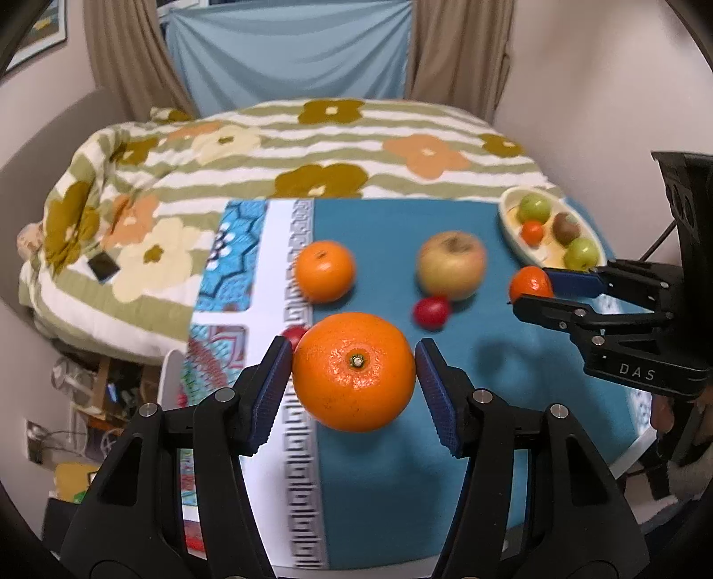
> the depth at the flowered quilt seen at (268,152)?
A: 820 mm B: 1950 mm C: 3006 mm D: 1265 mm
A: 820 mm
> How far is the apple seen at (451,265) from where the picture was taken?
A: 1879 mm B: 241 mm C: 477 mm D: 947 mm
B: 241 mm
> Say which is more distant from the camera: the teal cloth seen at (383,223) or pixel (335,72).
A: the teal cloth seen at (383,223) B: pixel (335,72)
B: pixel (335,72)
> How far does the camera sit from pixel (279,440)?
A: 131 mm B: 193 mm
B: 193 mm
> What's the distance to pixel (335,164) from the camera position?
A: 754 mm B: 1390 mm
A: 754 mm
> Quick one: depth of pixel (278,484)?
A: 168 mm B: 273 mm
A: 168 mm
